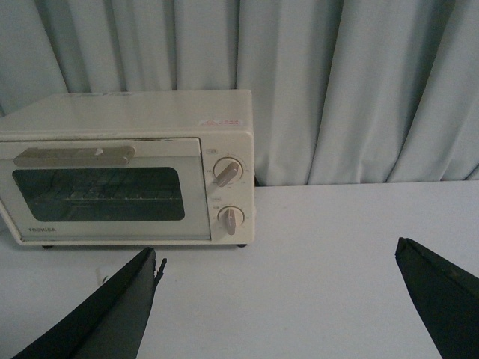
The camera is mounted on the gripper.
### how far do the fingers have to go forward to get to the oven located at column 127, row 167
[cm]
26.1 centimetres from the fingertips.

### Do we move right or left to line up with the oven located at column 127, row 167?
Looks like left.

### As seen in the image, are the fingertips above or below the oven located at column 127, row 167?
The fingertips appear below the oven located at column 127, row 167 in the image.

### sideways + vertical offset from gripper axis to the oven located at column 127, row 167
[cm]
Shift 15.2 centimetres left and 10.3 centimetres down.

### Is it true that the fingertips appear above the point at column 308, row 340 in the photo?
Yes.

